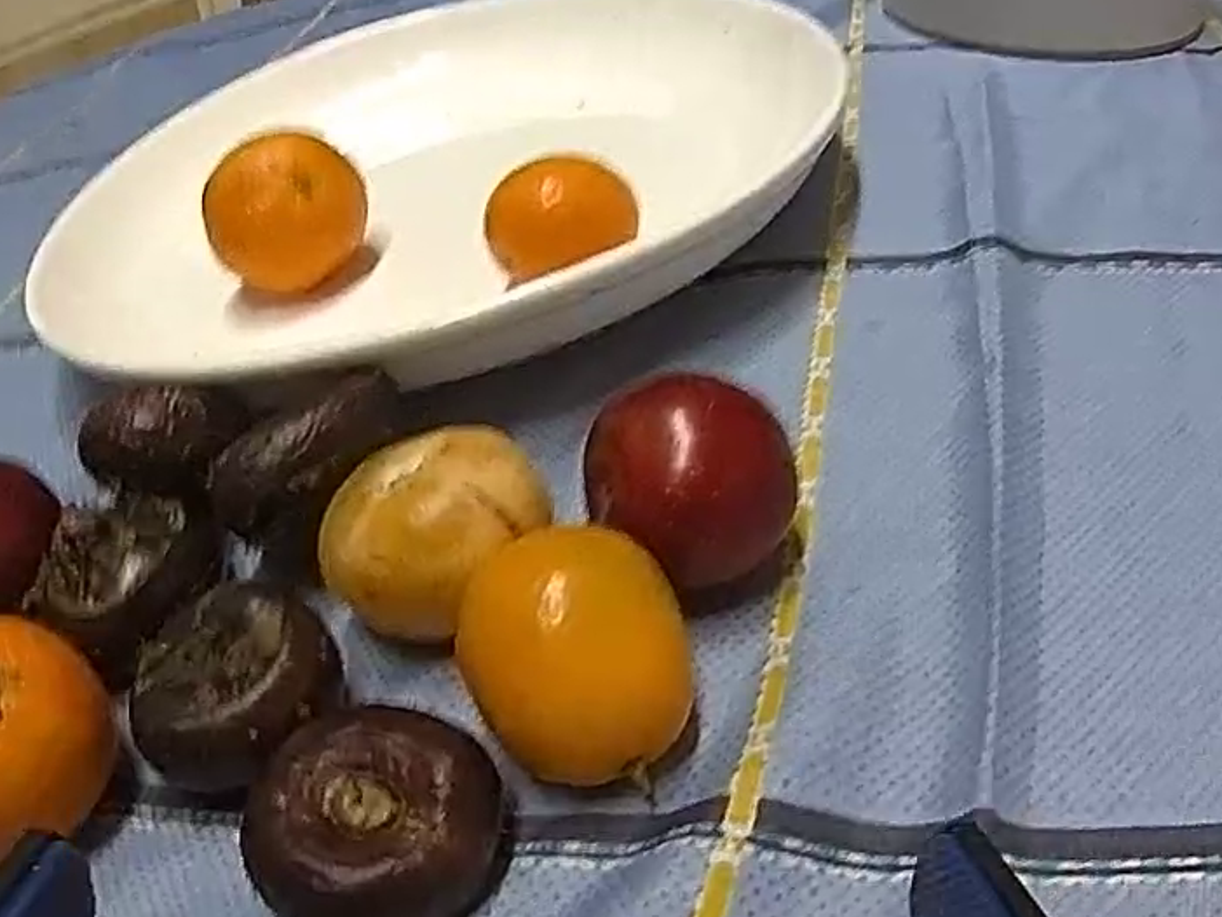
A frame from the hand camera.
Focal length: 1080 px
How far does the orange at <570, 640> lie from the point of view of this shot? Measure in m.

About 0.157 metres

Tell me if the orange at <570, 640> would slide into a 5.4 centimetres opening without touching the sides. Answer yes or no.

Yes

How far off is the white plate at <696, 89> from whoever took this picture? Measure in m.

About 0.336 metres

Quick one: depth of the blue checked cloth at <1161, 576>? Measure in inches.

About 6.5 inches

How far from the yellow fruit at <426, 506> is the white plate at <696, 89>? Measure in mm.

About 225 millimetres

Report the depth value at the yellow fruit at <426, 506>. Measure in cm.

About 18.3 centimetres

